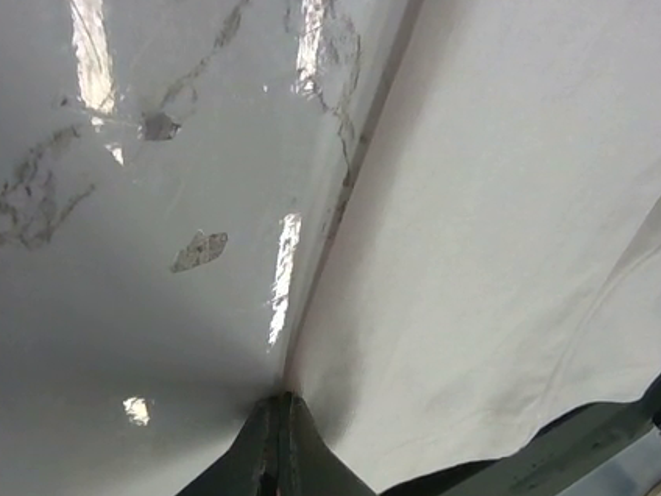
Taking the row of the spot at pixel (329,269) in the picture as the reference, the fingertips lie below it.
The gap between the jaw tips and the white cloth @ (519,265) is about 3.2 in.
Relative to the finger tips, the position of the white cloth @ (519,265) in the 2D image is higher.
